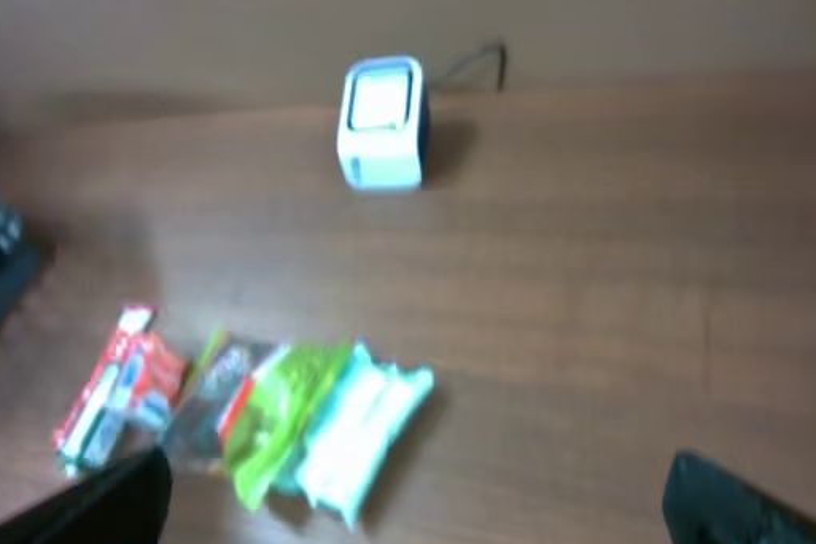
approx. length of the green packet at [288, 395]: 0.124 m
